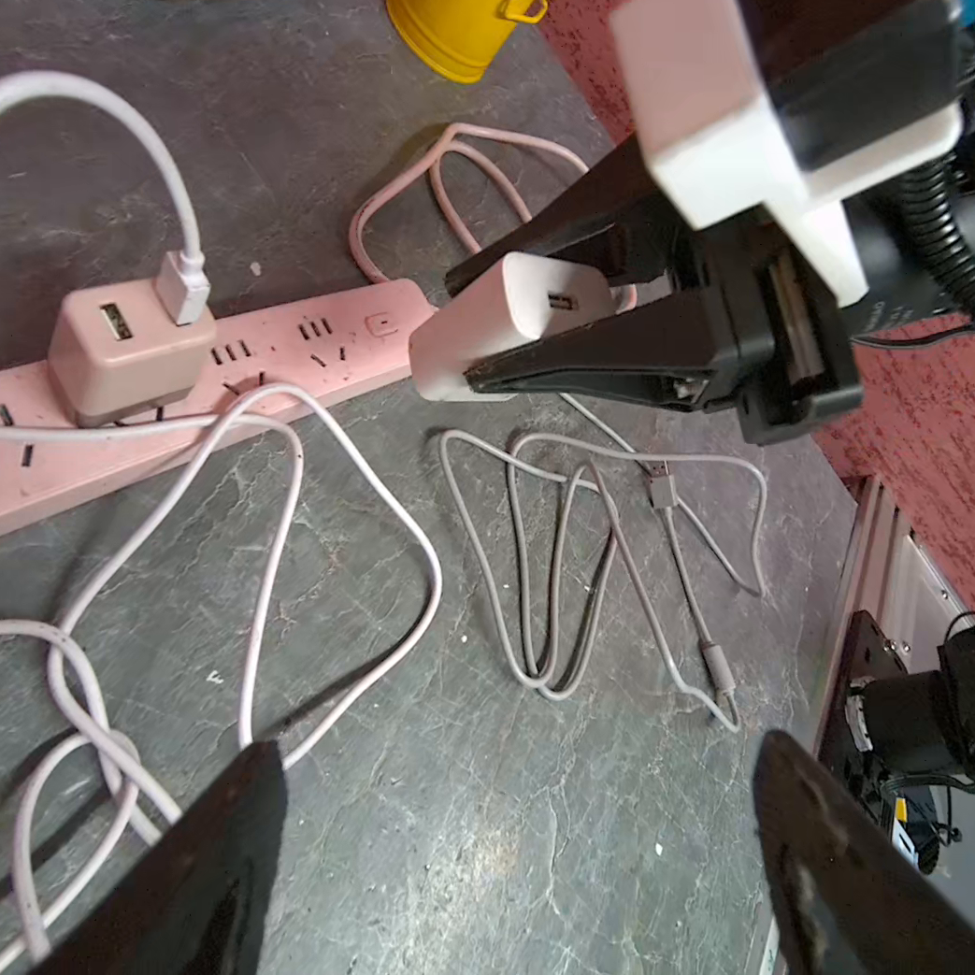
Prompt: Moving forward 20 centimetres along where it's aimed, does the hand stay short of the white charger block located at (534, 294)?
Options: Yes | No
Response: No

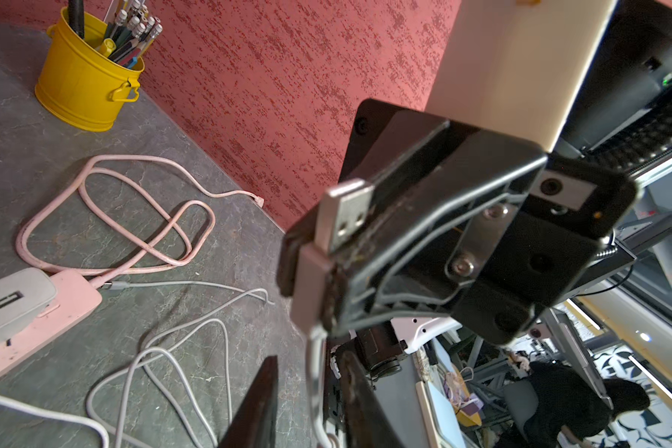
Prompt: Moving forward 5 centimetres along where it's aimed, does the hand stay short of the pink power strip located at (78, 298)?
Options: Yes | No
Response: Yes

